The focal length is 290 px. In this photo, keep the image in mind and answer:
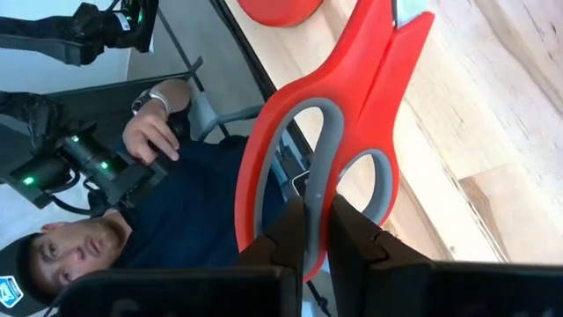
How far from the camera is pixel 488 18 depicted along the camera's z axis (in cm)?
19.7

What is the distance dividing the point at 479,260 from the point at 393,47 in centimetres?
25.5

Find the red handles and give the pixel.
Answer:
[310,189]

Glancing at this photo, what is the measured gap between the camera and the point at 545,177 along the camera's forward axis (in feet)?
0.667

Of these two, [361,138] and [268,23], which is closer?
[361,138]

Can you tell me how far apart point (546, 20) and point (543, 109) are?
0.185 feet

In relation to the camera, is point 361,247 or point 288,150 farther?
point 288,150

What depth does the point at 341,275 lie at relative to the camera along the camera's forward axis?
74mm

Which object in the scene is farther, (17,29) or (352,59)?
(17,29)

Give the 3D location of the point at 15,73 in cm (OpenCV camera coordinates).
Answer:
(-152.1, -47.4, 157.9)

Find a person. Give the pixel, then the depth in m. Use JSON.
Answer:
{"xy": [168, 189], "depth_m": 0.668}

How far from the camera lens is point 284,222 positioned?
80mm

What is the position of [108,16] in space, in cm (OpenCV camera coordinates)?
(-33.1, -26.3, 52.2)

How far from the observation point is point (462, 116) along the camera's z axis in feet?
0.750

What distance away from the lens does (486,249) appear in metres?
0.250

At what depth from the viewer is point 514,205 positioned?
22.3 cm

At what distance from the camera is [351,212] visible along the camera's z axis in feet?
0.288

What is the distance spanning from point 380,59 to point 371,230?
0.051m

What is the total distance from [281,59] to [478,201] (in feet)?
0.830
